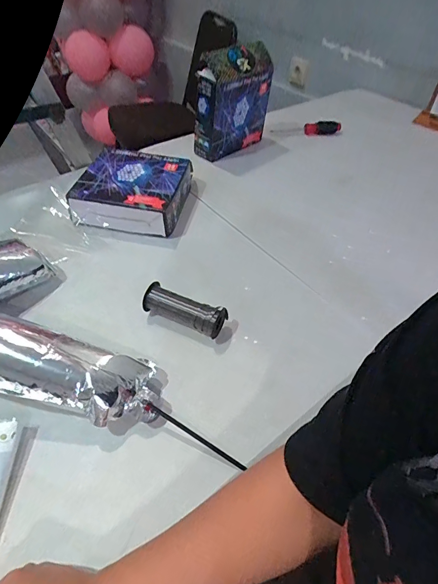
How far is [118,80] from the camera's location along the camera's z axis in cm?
205.4

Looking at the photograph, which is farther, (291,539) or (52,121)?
(52,121)

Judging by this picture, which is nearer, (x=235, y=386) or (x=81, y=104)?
(x=235, y=386)

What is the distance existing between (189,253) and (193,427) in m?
0.311

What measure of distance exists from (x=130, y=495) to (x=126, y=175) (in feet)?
1.824

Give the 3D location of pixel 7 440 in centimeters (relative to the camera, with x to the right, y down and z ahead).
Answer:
(-23.6, 16.6, 40.7)

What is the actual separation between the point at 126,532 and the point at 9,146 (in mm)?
2272

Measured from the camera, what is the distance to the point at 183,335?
54.7 centimetres

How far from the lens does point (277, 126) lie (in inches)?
38.26

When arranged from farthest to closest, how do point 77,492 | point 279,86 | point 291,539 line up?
point 279,86 → point 77,492 → point 291,539

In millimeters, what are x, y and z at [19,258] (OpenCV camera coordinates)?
(-305, -52, 559)

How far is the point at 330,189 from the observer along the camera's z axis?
3.632ft

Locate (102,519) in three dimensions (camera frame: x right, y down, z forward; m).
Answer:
(-0.124, 0.242, 0.389)

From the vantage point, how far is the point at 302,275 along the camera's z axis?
2.113ft

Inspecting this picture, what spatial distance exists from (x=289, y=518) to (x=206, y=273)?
16.06 inches

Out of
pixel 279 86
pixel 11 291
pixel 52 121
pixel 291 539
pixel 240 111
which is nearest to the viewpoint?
pixel 291 539

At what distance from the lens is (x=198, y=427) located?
0.460 meters

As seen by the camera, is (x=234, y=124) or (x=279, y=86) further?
(x=279, y=86)

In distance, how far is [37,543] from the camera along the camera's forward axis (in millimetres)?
368

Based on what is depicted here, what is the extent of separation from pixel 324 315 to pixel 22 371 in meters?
0.437

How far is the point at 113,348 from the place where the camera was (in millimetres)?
538

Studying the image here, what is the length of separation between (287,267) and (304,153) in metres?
0.512

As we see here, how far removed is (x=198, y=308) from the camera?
1.761 feet
